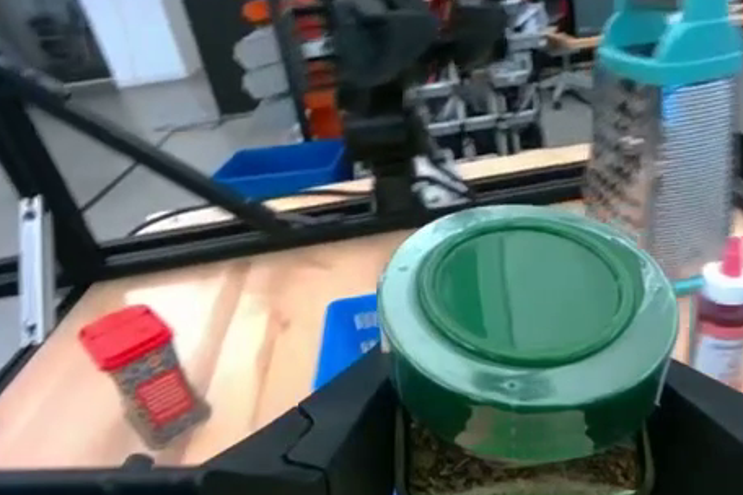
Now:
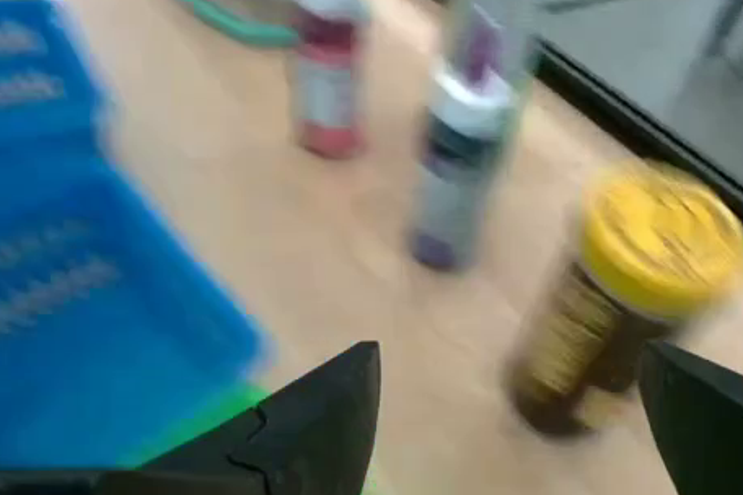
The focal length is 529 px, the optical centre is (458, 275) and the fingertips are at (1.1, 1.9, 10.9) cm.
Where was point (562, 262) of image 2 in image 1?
out of view
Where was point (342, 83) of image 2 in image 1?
[731, 350]
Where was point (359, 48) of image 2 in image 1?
out of view
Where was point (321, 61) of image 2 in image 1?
[710, 332]
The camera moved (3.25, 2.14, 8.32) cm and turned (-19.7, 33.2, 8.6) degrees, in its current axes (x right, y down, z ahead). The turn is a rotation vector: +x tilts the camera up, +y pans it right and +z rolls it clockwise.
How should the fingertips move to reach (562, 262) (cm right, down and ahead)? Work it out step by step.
Same point in image 1: out of view, so can't triangulate
Estimated depth ~ 16.9 cm
Right of the camera = (x - centre x) * depth / focal length = (562 - 458) * 16.9 / 529 = 3.3 cm
Down from the camera = (y - centre y) * depth / focal length = (262 - 275) * 16.9 / 529 = -0.4 cm
Offset = (right, down, depth) - fingertips = (3.3, -0.4, 16.9) - (1.1, 1.9, 10.9) = (2.2, -2.3, 6.0) cm
Is that point where the fingertips would close? no
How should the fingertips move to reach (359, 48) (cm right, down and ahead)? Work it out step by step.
Same point in image 1: out of view, so can't triangulate
Estimated depth ~ 26.5 cm
Right of the camera = (x - centre x) * depth / focal length = (359 - 458) * 26.5 / 529 = -5.0 cm
Down from the camera = (y - centre y) * depth / focal length = (48 - 275) * 26.5 / 529 = -11.4 cm
Offset = (right, down, depth) - fingertips = (-5.0, -11.4, 26.5) - (1.1, 1.9, 10.9) = (-6.1, -13.3, 15.6) cm
Is that point where the fingertips would close? no
